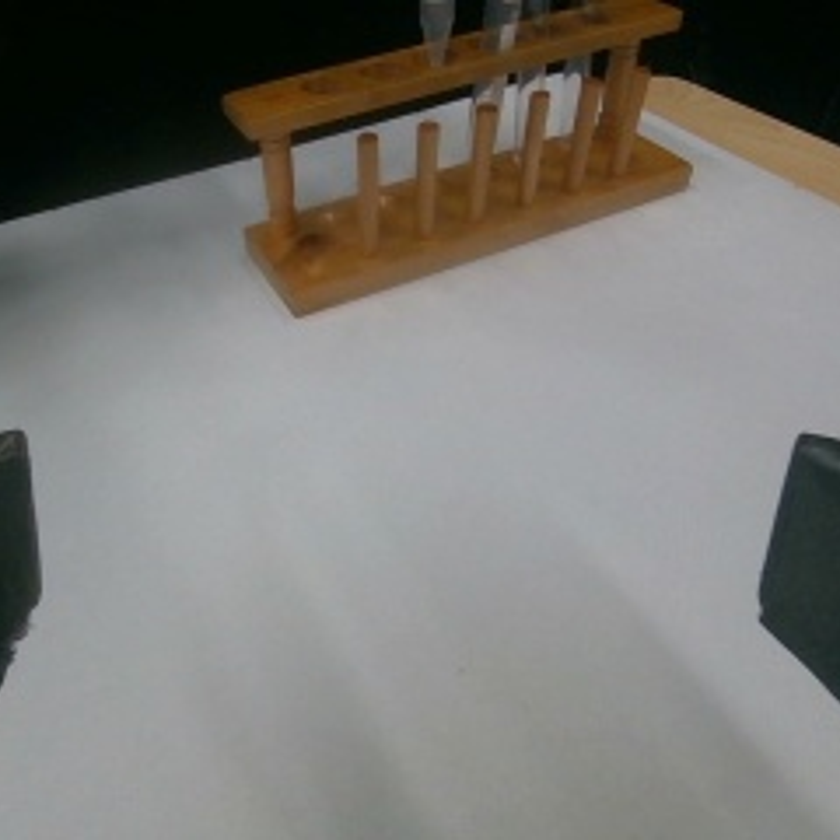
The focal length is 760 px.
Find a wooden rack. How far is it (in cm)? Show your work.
Location: (365, 243)
Edge pixels: (447, 63), (494, 250)
Span in the image = √((494 − 447)² + (250 − 63)²) = 193 px
Actual span ≈ 9.0 cm
Distance = focal length × actual span / span in the image = 760 × 9.0 / 193 = 35.4 cm
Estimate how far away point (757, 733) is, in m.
0.212
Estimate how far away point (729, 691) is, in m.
0.221
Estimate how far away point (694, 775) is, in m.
0.205
